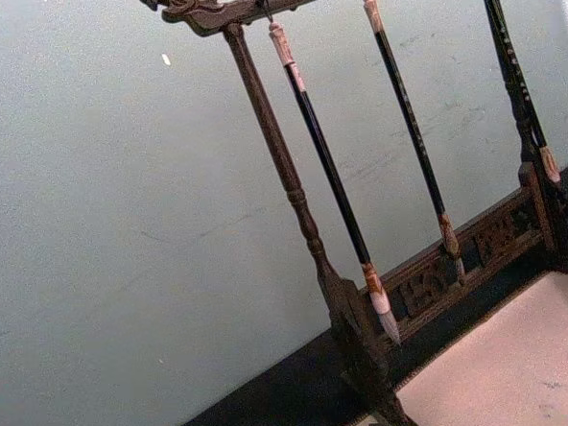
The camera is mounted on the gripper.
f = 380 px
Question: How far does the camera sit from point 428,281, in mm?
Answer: Roughly 304 millimeters.

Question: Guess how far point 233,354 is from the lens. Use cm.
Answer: Roughly 43.2 centimeters.

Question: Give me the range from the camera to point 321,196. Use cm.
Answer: Roughly 44.1 centimeters.

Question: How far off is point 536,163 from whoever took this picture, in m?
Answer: Roughly 0.319 meters.

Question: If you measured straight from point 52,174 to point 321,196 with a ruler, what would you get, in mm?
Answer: Roughly 275 millimeters.

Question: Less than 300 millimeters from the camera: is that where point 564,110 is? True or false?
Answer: False.

